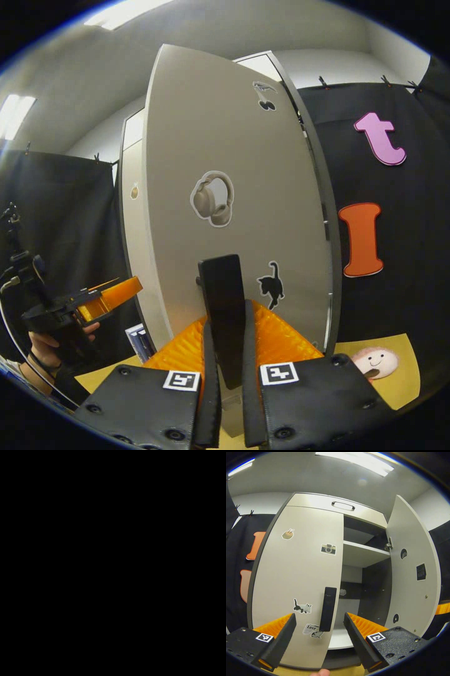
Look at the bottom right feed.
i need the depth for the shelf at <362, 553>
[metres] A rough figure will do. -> roughly 0.41 metres
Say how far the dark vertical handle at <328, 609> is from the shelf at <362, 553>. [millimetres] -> roughly 284 millimetres
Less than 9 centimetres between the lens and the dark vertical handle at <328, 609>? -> no
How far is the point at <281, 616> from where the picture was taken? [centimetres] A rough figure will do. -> roughly 20 centimetres
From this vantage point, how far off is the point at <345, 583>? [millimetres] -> roughly 627 millimetres
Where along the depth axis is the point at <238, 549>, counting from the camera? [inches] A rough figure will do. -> roughly 19 inches
